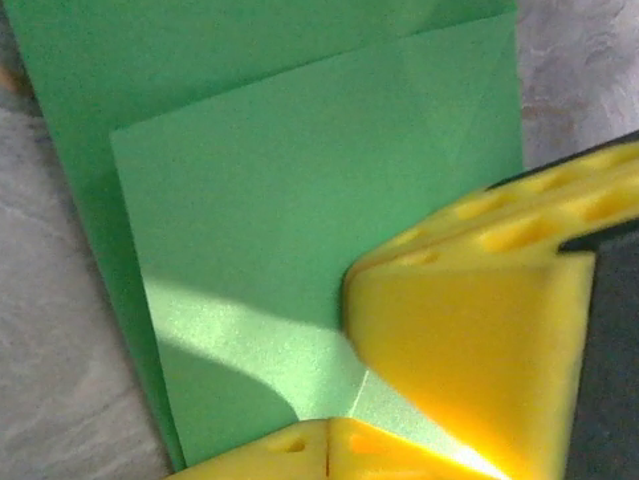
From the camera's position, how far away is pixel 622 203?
0.072 metres

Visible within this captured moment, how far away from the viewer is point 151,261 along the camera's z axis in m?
0.067

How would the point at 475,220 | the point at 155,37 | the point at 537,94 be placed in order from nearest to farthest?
the point at 155,37
the point at 475,220
the point at 537,94

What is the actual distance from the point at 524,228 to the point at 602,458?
3.3 cm

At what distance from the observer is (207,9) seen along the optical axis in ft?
0.224

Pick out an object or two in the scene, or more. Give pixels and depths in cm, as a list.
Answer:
- paper (284, 173): 7.9 cm

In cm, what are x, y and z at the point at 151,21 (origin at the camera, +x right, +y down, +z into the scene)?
(-2.1, -2.7, 6.4)

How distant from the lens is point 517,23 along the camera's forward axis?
0.115 meters

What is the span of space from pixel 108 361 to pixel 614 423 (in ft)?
0.212

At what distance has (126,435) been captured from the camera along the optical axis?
7.0 cm

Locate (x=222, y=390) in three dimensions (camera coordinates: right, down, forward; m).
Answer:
(-0.015, 0.022, 0.077)

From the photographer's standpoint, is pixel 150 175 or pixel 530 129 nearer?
pixel 150 175

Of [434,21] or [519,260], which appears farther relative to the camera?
[434,21]

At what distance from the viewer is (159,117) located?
0.065 metres

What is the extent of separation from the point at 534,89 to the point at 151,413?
0.109 m

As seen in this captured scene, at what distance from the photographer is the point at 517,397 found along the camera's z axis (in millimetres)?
67

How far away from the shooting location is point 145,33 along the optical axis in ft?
0.208

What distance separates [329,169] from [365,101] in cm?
1.4
